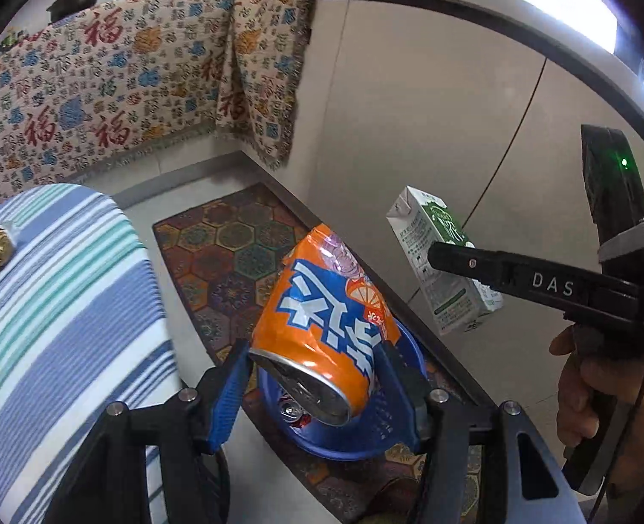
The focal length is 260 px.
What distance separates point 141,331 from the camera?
13.2cm

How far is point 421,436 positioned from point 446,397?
1.7 centimetres

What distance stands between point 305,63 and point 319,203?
407mm

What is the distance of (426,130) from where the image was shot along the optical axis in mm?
407

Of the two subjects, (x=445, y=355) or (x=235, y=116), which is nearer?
(x=445, y=355)

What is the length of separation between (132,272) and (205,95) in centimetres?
83.1

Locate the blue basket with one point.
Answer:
(339, 444)

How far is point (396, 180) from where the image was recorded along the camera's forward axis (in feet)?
1.685

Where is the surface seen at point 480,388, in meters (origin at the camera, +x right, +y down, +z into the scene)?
(0.417, 0.322, 0.526)

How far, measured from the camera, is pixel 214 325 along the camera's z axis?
2.003ft

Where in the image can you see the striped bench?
[62,299]

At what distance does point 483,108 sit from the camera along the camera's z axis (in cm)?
30.5

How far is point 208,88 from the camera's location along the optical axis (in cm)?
68.1

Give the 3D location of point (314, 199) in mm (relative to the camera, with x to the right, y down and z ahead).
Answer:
(-21, -186, 761)

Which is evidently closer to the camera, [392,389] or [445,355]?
[392,389]

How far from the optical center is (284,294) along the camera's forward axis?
107 millimetres

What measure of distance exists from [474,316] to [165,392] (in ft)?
0.626

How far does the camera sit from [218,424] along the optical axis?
66 mm

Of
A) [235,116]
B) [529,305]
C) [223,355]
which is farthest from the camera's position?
[235,116]
